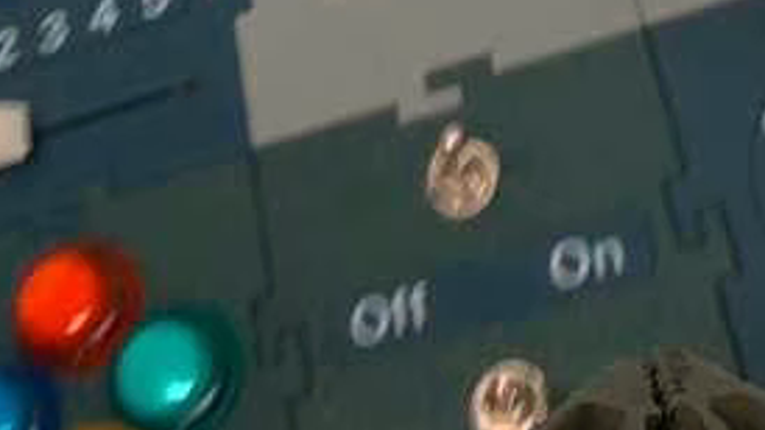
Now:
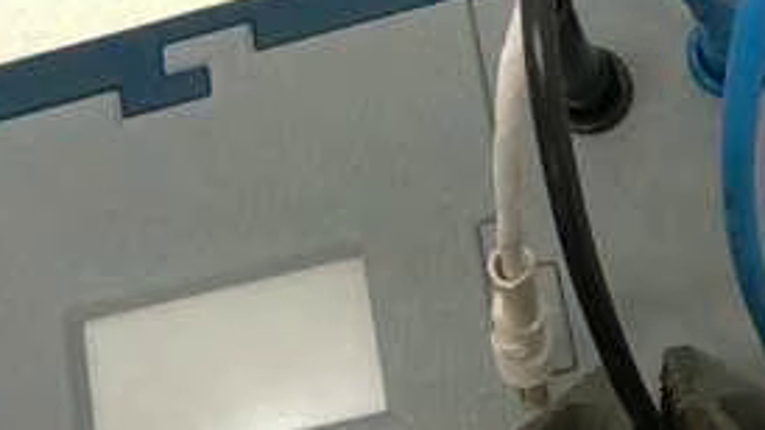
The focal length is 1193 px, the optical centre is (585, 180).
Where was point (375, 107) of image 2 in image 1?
out of view
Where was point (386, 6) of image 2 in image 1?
out of view
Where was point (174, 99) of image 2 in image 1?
out of view
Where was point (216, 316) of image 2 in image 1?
out of view
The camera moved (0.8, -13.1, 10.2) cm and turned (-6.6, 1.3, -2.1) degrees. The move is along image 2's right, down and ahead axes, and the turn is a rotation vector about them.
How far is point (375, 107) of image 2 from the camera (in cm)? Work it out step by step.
In image 1: out of view, so can't triangulate
Depth ≈ 19.0 cm
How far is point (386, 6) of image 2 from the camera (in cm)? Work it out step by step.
In image 1: out of view, so can't triangulate
Depth ≈ 19.3 cm
